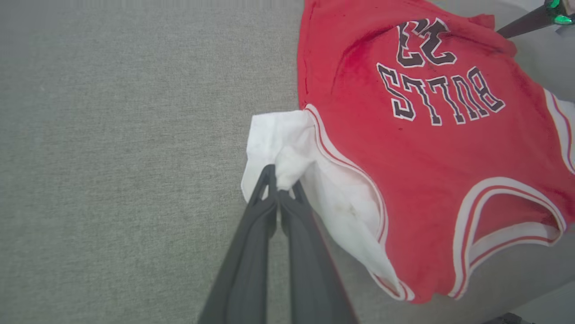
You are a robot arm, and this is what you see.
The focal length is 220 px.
Q: Is it the spot at 419,48 or the spot at 241,207 that's closer to the camera? Return JSON.
A: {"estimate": "spot at 241,207"}
Q: farther from camera: the spot at 285,100 or the spot at 325,191? Return JSON.
A: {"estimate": "spot at 285,100"}
Q: how far is it the spot at 419,48 to the spot at 267,24
Give it in inches. Return JSON.
A: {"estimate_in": 7.6}
Q: Depth to the spot at 294,174, please. Give it in inches. Return JSON.
A: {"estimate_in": 3.6}
Q: What distance separates the spot at 74,16 from the camera in inches? Return JSON.
A: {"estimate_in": 9.0}
Q: depth from camera for the spot at 267,24
Give it in inches. Return JSON.
A: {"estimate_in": 10.0}
